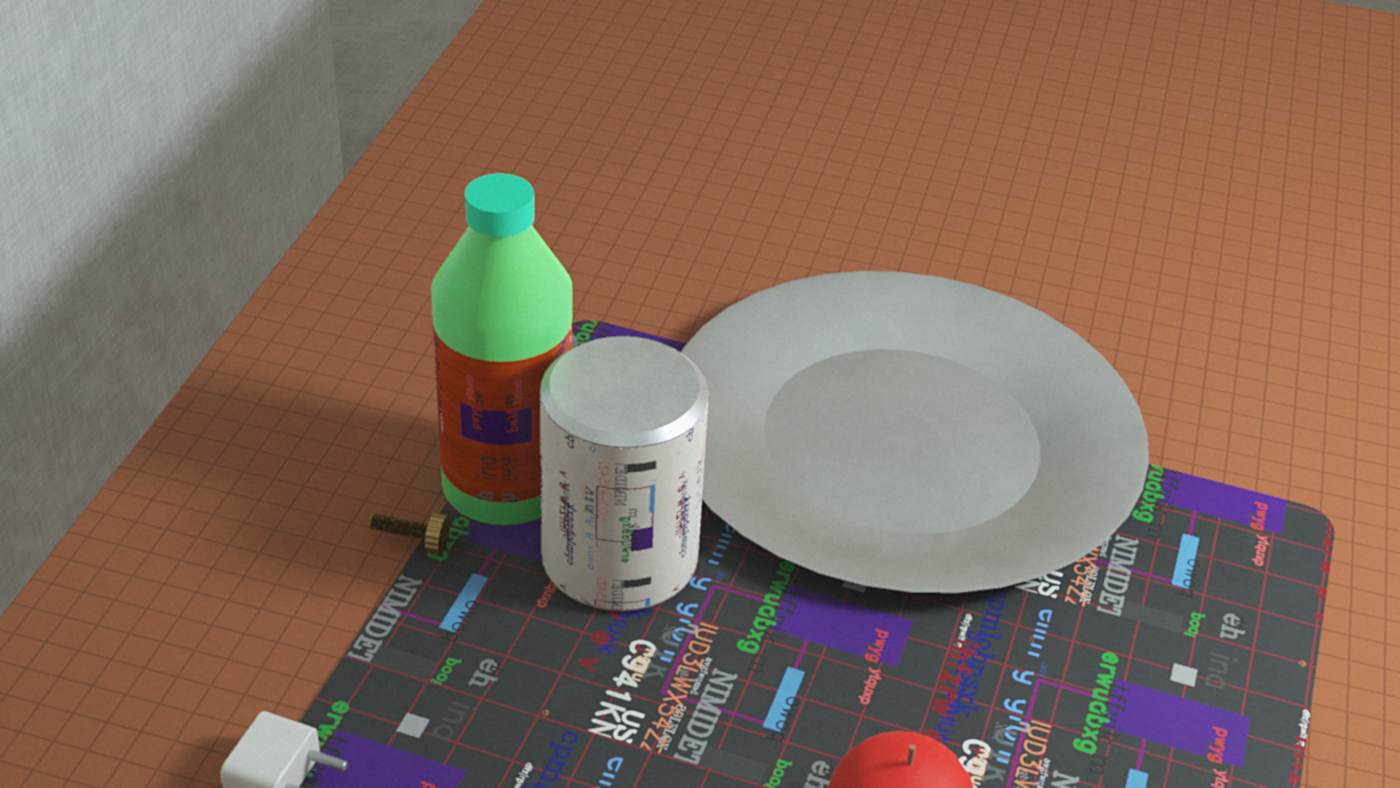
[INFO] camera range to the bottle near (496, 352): 848 millimeters
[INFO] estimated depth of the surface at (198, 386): 987 millimeters
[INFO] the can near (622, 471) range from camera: 816 millimeters
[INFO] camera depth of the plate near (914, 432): 978 millimeters
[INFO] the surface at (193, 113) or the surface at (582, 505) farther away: the surface at (193, 113)
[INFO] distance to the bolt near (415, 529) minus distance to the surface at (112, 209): -451 millimeters
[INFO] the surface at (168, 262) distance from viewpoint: 1447 millimeters
